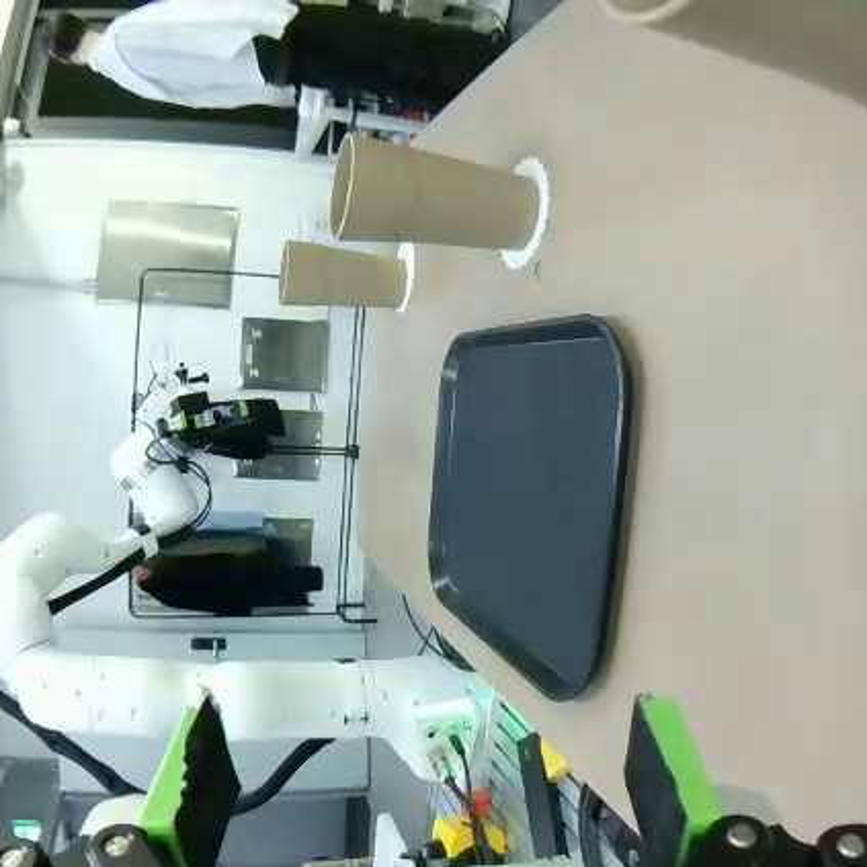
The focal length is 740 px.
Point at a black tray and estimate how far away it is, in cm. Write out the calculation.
Position in the image: (535, 400)
Edge pixels: (516, 668), (542, 322)
Apparent size = √((542 − 516)² + (668 − 322)²) = 347 px
Real size ≈ 26.1 cm
Distance = focal length × real size / apparent size = 740 × 26.1 / 347 = 55.7 cm
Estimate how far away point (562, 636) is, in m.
0.514
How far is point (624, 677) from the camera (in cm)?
44.5
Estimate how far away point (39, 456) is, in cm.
384.2
